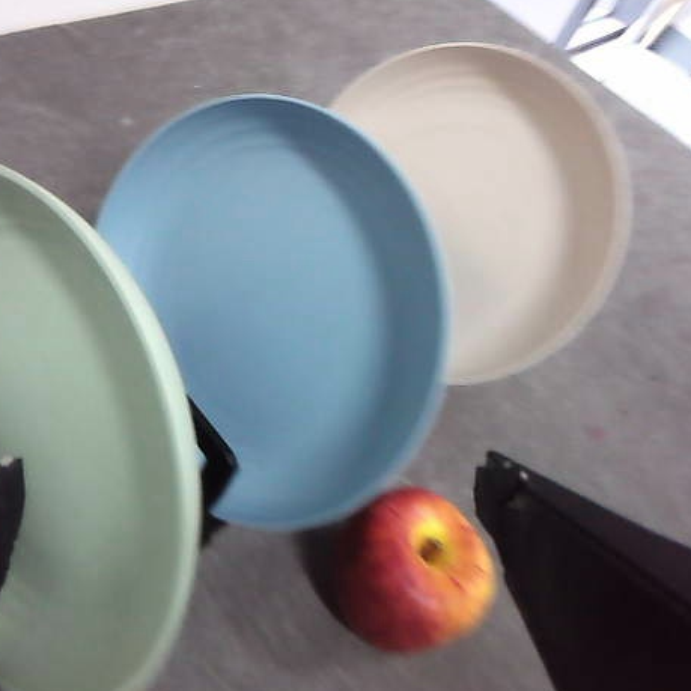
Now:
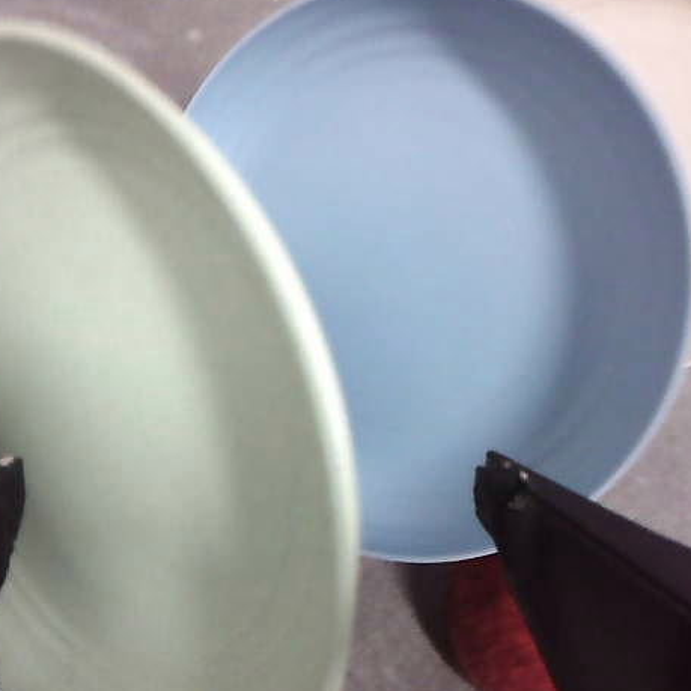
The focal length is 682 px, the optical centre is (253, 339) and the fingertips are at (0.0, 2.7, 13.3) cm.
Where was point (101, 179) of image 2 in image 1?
[38, 255]
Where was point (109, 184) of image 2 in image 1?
[44, 258]
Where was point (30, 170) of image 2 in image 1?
out of view
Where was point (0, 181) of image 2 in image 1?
out of view
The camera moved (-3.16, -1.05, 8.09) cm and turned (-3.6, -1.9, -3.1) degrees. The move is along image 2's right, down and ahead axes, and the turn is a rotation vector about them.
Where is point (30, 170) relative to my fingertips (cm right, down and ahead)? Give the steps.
Same point in image 1: out of view, so can't triangulate
Depth by eye ≈ 19.2 cm
Right of the camera = (x - centre x) × depth / focal length = (30 - 253) × 19.2 / 682 = -6.3 cm
Down from the camera = (y - centre y) × depth / focal length = (170 - 339) × 19.2 / 682 = -4.8 cm
Offset = (right, down, depth) - fingertips = (-6.3, -4.8, 19.2) - (0.0, 2.7, 13.3) = (-6.3, -7.5, 5.9) cm
Would closing now pinch that exact spot? no
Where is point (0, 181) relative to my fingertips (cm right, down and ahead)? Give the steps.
Same point in image 1: out of view, so can't triangulate
Depth by eye ≈ 20.0 cm
Right of the camera = (x - centre x) × depth / focal length = (0 - 253) × 20.0 / 682 = -7.4 cm
Down from the camera = (y - centre y) × depth / focal length = (181 - 339) × 20.0 / 682 = -4.6 cm
Offset = (right, down, depth) - fingertips = (-7.4, -4.6, 20.0) - (0.0, 2.7, 13.3) = (-7.4, -7.3, 6.7) cm
Would closing now pinch that exact spot? no
